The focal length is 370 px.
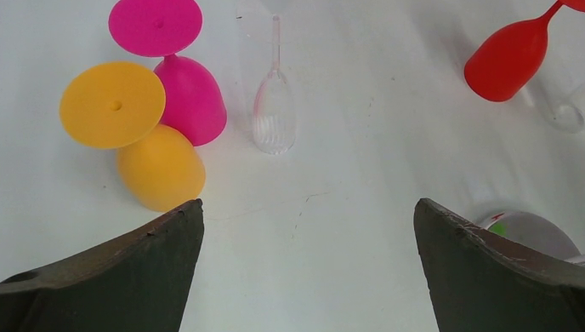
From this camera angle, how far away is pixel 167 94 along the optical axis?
0.375m

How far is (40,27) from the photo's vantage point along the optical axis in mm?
498

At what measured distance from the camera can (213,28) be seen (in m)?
0.515

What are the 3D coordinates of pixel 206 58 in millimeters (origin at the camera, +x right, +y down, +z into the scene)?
(-115, -145, 496)

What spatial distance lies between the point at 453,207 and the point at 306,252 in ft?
0.620

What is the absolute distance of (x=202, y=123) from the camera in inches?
16.38

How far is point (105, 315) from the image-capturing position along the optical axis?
0.264ft

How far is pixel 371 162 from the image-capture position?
17.83 inches

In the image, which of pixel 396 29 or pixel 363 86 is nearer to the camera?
pixel 363 86

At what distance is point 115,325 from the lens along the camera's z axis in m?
0.085

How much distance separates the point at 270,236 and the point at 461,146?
0.894 ft

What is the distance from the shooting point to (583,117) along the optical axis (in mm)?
476

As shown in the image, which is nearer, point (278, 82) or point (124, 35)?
point (124, 35)

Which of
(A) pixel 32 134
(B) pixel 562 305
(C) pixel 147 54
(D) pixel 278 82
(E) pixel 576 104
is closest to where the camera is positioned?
(B) pixel 562 305

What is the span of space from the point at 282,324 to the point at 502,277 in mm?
337

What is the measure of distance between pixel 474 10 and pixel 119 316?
644 millimetres

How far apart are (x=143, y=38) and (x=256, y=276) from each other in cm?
25.5

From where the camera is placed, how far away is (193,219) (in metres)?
0.138

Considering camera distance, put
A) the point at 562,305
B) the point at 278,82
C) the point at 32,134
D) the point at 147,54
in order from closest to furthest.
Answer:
the point at 562,305 < the point at 147,54 < the point at 278,82 < the point at 32,134

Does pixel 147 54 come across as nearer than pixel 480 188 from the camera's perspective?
Yes

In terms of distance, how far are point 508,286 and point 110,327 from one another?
3.43 inches

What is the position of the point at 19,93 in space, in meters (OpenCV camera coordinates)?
(-0.333, -0.089, 0.460)

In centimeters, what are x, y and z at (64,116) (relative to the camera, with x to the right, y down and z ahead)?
(-16.5, -3.6, 27.2)
